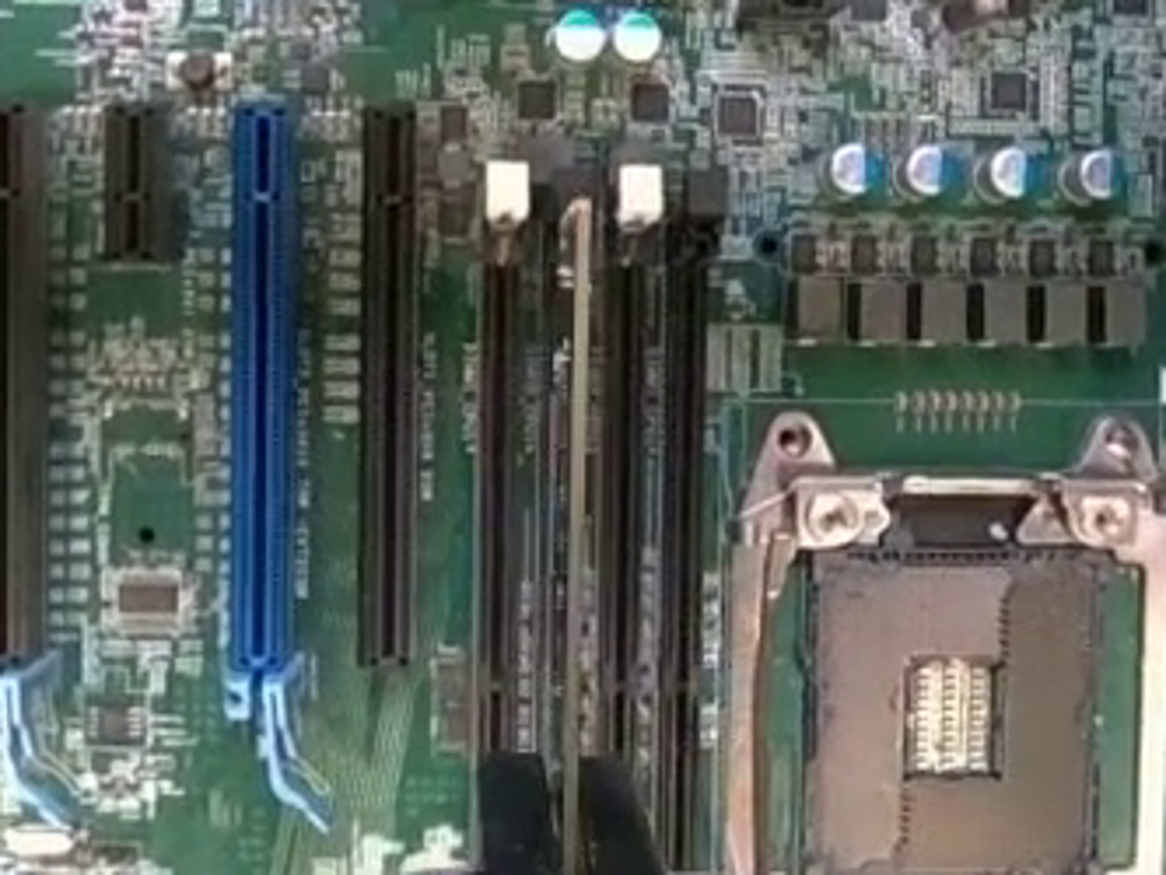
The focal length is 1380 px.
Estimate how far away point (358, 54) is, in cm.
22.8
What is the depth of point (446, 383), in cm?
22.9
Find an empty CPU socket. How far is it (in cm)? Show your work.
Location: (954, 694)
Edge pixels: (815, 716), (1095, 726)
Apparent size = sqrt((1095 - 815)^2 + (726 - 716)^2) = 280 px
Real size: about 4.9 cm
Distance = focal length * real size / apparent size = 1380 * 4.9 / 280 = 24.2 cm
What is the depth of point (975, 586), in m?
0.231
